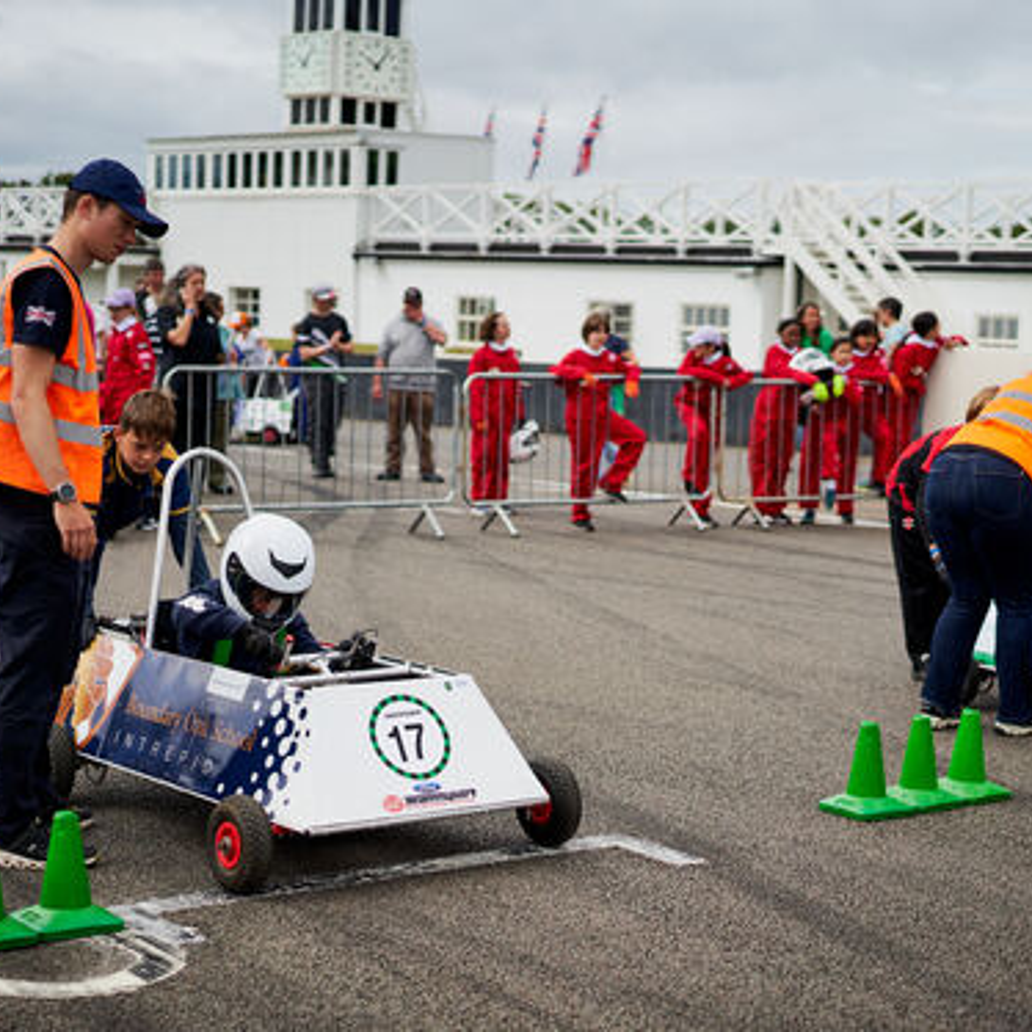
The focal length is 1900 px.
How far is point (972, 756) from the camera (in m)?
7.863
